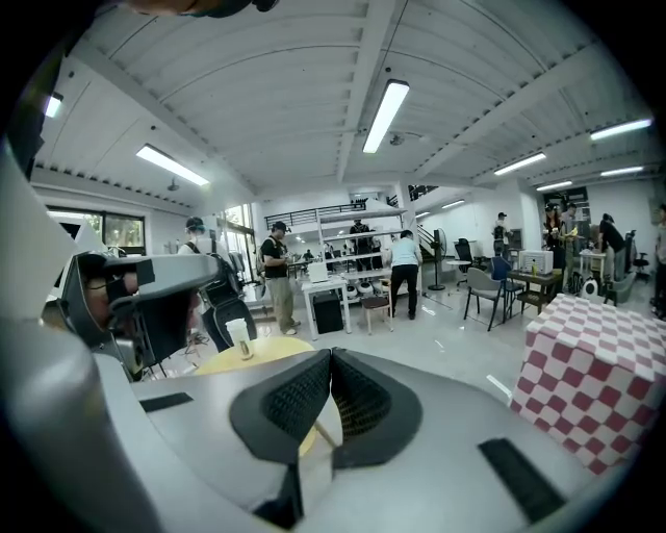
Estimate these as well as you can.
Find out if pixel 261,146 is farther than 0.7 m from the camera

yes

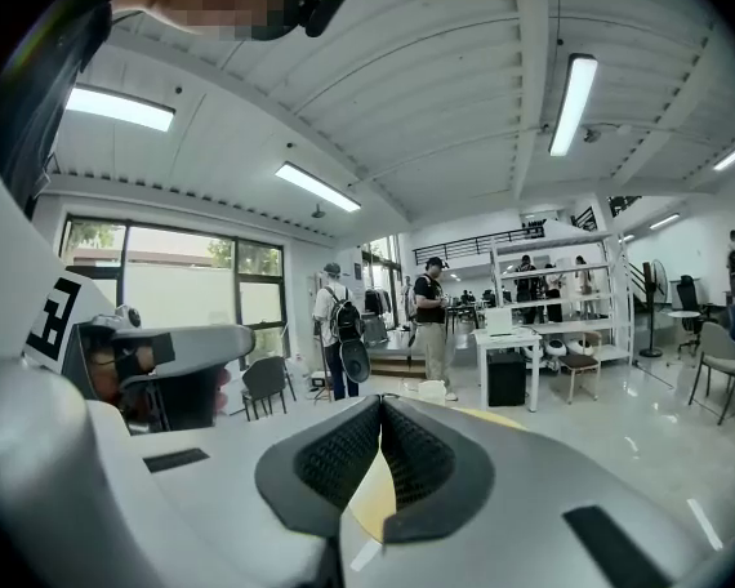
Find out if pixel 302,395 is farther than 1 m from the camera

yes

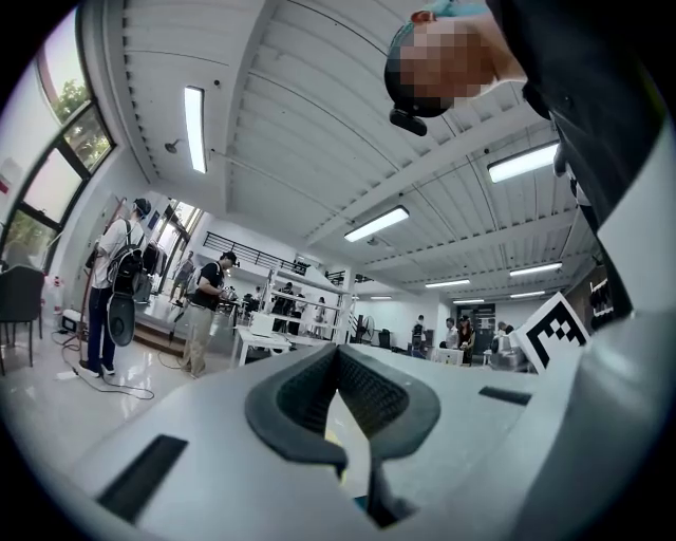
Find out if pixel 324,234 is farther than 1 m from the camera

yes

